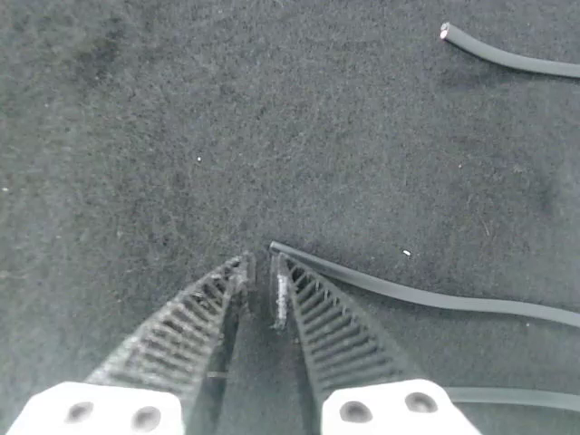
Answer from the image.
At what distance from the camera does the spot at x=244, y=85 appear? Roughly is fine. 142 mm
At what distance from the camera does the spot at x=391, y=213 appear? Roughly is fine. 154 mm
At what distance from the camera does the spot at x=27, y=127 appear? Roughly is fine. 132 mm
